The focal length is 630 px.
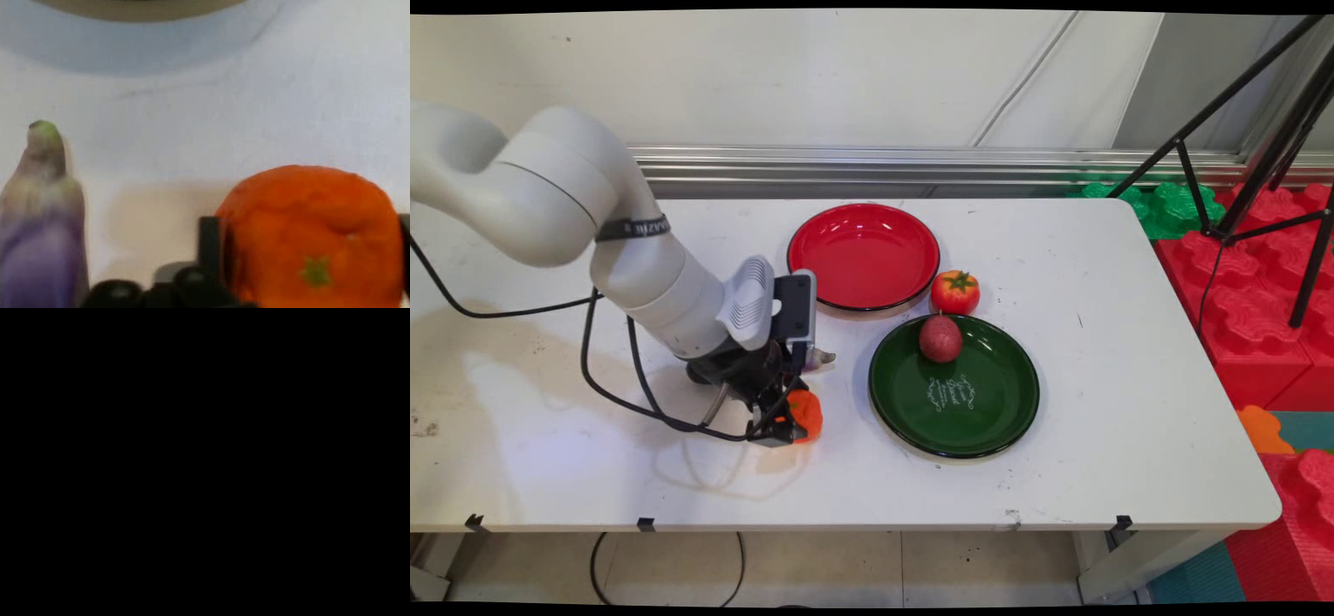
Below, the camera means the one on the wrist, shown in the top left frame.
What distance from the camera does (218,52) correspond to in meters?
0.249

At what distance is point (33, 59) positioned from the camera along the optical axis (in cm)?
25.6

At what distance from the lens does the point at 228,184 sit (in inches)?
9.72

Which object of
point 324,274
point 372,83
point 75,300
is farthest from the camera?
point 372,83

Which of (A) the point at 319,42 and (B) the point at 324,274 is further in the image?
(A) the point at 319,42

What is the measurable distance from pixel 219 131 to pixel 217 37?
38 mm

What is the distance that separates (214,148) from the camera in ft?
0.815

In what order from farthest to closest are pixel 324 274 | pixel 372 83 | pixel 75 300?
pixel 372 83 > pixel 75 300 > pixel 324 274

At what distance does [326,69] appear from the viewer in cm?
24.5

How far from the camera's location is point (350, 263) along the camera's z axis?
16.2 centimetres

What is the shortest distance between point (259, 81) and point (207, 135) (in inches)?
1.18

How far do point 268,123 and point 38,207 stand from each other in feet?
0.303

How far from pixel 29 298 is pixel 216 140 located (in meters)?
0.090

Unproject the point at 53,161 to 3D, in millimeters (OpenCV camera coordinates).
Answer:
(-53, 3, 219)

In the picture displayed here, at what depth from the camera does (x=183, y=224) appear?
249 mm

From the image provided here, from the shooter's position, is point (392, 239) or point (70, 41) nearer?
point (392, 239)

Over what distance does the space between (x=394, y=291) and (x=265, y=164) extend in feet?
0.300

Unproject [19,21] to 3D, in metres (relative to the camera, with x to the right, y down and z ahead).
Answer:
(-0.076, -0.054, 0.257)

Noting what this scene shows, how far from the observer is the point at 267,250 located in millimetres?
163

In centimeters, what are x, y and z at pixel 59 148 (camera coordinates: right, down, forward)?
(-5.1, -0.2, 22.0)

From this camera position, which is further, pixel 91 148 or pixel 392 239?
pixel 91 148

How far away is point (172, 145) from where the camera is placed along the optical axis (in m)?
0.250

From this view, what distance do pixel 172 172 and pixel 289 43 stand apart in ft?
0.224
